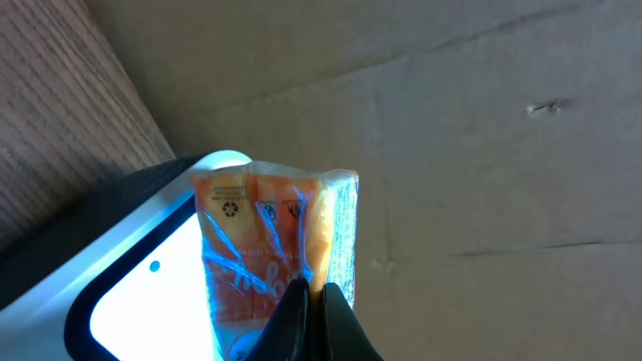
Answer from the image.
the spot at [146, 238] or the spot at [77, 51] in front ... the spot at [146, 238]
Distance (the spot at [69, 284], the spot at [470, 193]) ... 197 mm
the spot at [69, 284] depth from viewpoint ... 89 mm
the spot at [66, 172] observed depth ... 155 mm
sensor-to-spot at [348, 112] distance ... 188 mm
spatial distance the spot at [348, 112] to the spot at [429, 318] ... 184 mm
